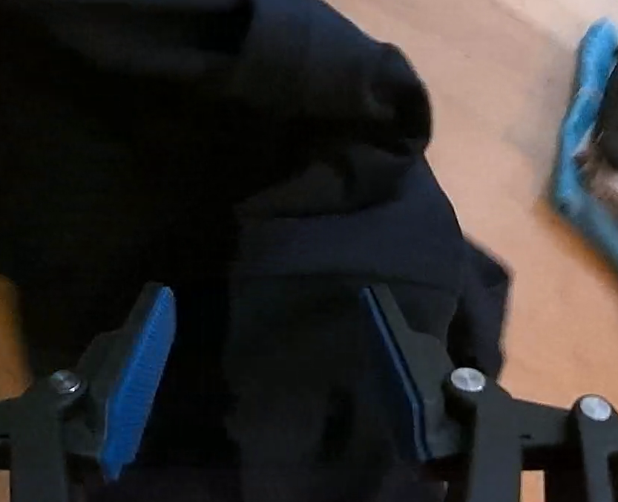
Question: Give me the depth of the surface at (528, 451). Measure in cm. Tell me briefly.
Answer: The surface at (528, 451) lies at roughly 7.1 centimeters from the camera.

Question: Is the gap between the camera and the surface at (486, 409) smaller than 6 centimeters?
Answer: no

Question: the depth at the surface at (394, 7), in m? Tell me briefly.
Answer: The surface at (394, 7) lies at roughly 0.333 meters from the camera.

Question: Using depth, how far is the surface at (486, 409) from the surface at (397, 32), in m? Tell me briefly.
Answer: A string stretched from the surface at (486, 409) to the surface at (397, 32) would measure 0.314 meters.

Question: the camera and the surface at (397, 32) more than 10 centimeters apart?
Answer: yes

